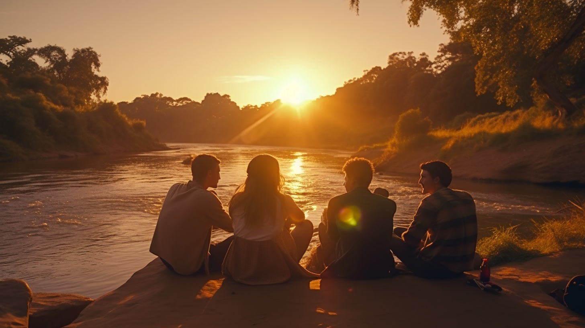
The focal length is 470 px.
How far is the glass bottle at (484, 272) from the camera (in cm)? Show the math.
Opposite edges: (485, 258), (484, 282)
True span ≈ 23.9 cm
Span in the image = sqrt((485 - 484)^2 + (282 - 258)^2) = 24 px
Depth = focal length * true span / span in the image = 470 * 23.9 / 24 = 468.0 cm
